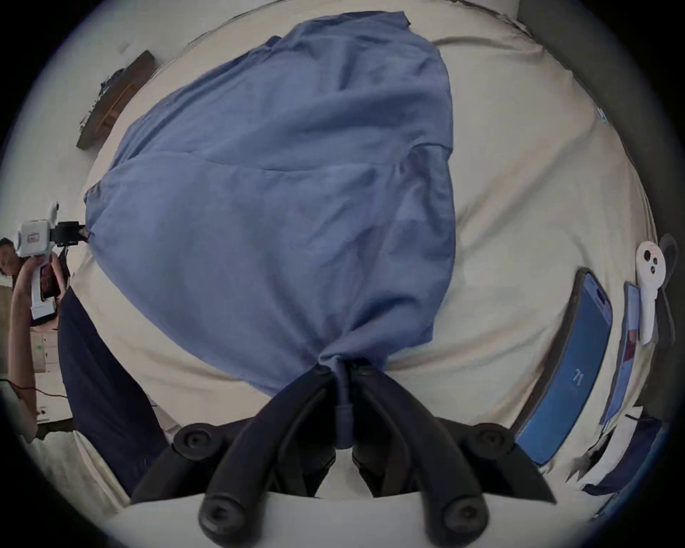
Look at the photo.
[request] how far between the surface at (385, 410) and the surface at (259, 426)
Answer in a sentence.
[reply] That's roughly 44 millimeters.
[request] How much distance separates the camera from the surface at (259, 426)? Answer in a sentence.
[reply] It's roughly 51 millimeters from the lens.
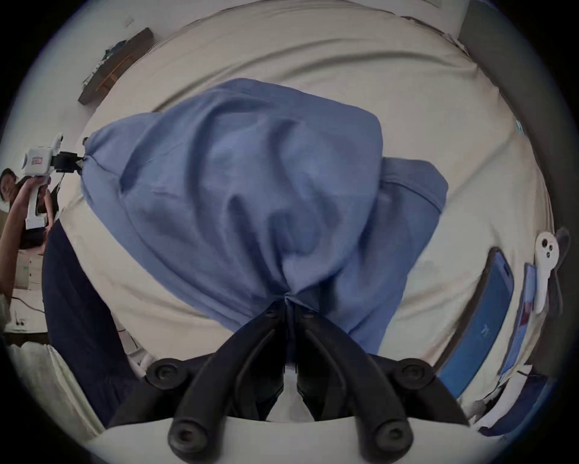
[request] how far between the surface at (261, 320) and the surface at (250, 343)
Answer in a sentence.
[reply] That's roughly 20 millimeters.
[request] How much distance separates the camera from the surface at (261, 320)? Answer in a sentence.
[reply] It's roughly 84 millimeters from the lens.
